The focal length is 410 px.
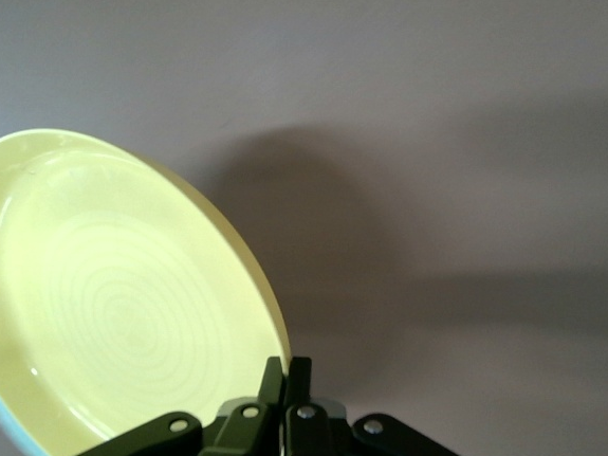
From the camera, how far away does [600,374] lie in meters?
0.208

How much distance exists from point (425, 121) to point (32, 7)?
26.3cm

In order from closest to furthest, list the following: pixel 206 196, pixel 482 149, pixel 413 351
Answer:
pixel 482 149
pixel 413 351
pixel 206 196

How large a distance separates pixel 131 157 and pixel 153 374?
0.106 meters

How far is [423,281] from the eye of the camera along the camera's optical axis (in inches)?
9.09

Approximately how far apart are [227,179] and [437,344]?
0.533 ft

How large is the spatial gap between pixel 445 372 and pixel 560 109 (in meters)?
0.158

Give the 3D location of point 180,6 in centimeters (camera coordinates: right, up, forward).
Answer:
(-7.0, 12.6, 23.5)

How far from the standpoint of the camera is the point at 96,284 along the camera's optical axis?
0.189 metres

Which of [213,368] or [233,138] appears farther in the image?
[233,138]

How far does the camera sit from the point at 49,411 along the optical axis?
206 millimetres

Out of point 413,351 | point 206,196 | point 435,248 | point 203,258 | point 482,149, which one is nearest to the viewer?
point 203,258

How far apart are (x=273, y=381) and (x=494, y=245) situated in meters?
0.139

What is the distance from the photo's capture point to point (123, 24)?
25.2 centimetres

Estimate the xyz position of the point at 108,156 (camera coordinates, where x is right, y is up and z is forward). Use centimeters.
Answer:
(-7.6, 2.8, 16.1)

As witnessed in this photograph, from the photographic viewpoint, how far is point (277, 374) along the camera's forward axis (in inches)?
5.61

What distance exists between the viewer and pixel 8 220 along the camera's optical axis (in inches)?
7.52

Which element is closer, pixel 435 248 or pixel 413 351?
pixel 435 248

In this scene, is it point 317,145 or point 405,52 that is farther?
point 317,145

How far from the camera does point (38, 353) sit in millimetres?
212

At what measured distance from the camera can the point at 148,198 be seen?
16.2cm

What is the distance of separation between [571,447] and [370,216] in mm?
178

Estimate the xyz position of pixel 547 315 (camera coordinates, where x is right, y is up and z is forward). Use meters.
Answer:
(0.129, -0.047, 0.210)
